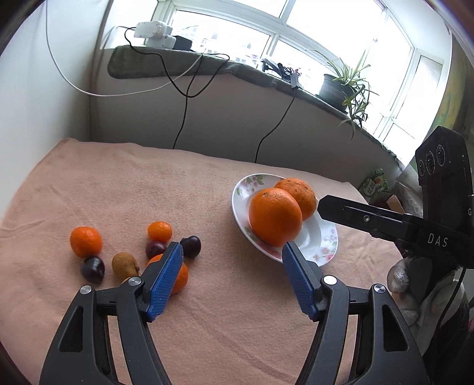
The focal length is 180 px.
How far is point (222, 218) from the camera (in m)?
0.25
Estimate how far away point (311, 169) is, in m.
0.64
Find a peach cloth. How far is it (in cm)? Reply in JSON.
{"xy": [237, 325], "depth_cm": 14.7}
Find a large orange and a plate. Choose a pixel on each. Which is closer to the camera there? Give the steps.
Large orange: pixel (275, 218), depth: about 19.4 cm
Plate: pixel (316, 240), depth: about 25.9 cm
Comparison: 19.4 < 25.9
Closer: large orange
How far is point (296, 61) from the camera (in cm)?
98.8
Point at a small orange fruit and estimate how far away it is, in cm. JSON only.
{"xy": [84, 240], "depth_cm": 12.9}
